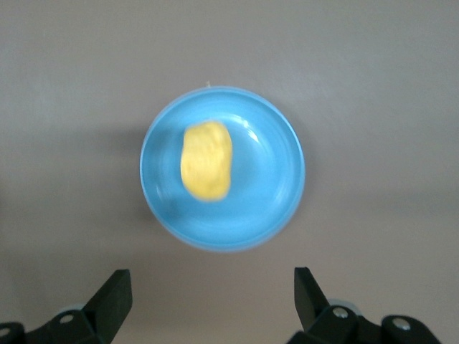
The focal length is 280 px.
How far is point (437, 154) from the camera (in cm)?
33.2
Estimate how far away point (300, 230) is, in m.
0.361
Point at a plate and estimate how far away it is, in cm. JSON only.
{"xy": [275, 180], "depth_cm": 34.2}
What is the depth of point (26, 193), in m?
0.374
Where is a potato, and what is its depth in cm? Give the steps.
Location: (206, 160)
Edges: (206, 122), (206, 201)
Size in the image = 201 - 122 = 79 px
True size ≈ 9.1 cm
Distance = focal length × true size / size in the image = 280 × 9.1 / 79 = 32.3 cm
